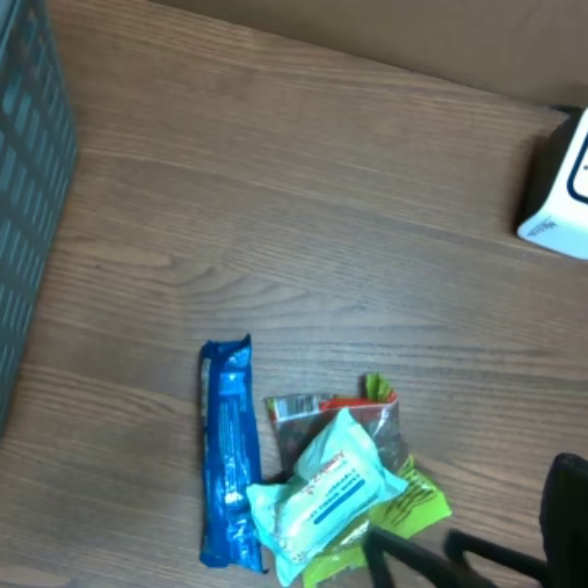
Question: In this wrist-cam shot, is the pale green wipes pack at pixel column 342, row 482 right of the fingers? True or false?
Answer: true

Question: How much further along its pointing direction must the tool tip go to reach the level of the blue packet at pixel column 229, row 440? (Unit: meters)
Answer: 0.264

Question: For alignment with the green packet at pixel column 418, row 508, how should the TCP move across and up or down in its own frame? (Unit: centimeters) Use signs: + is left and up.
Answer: (-14.2, -29.6)

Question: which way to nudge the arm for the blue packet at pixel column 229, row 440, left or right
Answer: left

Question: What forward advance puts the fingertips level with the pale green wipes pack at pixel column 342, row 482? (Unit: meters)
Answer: 0.225

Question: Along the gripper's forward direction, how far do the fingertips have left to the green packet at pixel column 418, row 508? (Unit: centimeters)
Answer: 26.0

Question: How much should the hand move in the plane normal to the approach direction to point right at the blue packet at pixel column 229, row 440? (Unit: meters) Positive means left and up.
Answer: (0.021, -0.223)

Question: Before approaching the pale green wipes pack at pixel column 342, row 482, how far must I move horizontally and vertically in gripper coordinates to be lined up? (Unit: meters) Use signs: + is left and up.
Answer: (-0.066, -0.229)

